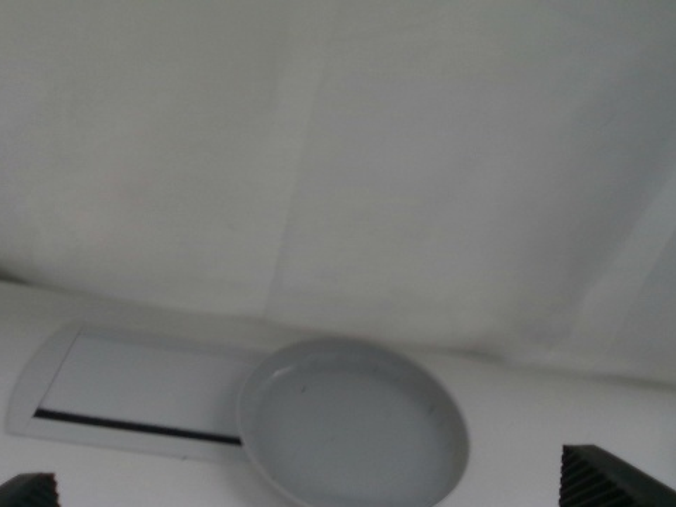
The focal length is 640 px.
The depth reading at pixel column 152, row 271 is 55.8 cm.
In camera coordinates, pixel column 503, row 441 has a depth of 51.8 cm.
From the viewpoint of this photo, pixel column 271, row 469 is 45.0 cm away.
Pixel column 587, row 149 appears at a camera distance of 46.6 cm.
